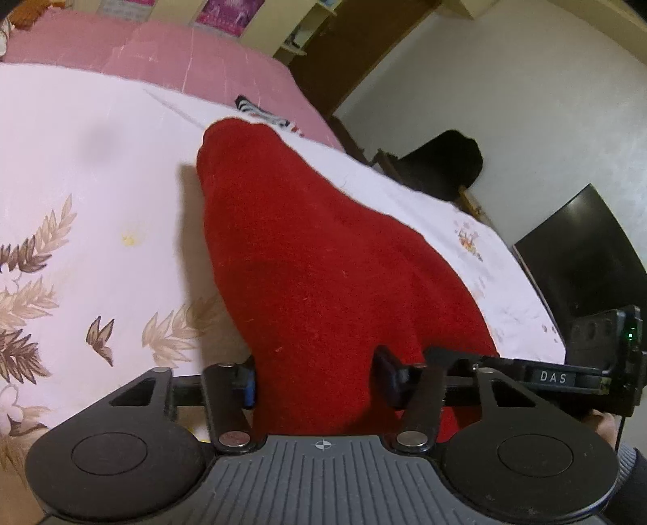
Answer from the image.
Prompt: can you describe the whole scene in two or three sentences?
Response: it's a bedroom seen at a tilt, with a red fuzzy cloth spread on a white sheet printed with leaves and flowers. a pink-covered bed is further back, and a dark chair and a black screen are off to the right near a pale wall. the black and grey gripper fills the bottom of the view.

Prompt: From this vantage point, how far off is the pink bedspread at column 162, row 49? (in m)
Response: The camera is 0.8 m from the pink bedspread at column 162, row 49.

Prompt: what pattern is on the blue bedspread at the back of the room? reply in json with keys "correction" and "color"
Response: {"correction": "the bedspread at the back isn't blue, it's pink", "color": "pink"}

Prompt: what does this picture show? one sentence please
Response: a black gripper is over a bed with a white floral sheet, with a piece of red fuzzy fabric lying right in front of it.

